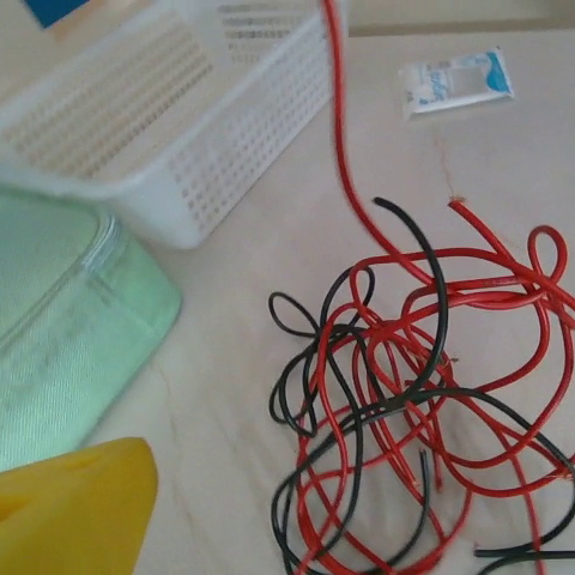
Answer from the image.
is it lined up with the small sachet seen at (x=455, y=82) within 4 cm or not
Answer yes or no. -> No
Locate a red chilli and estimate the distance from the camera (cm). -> Not in view
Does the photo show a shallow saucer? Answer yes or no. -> No
